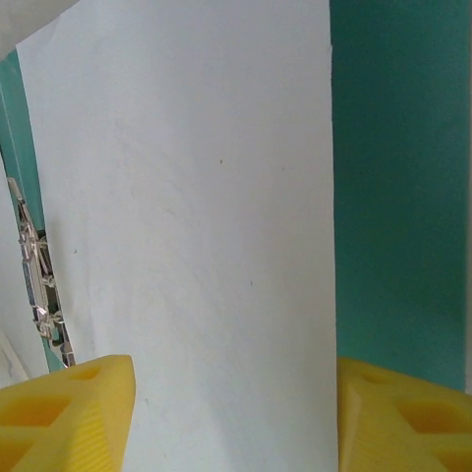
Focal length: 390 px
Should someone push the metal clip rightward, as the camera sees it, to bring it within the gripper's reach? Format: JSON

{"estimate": "yes"}

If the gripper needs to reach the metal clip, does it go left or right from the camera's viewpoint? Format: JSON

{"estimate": "left"}

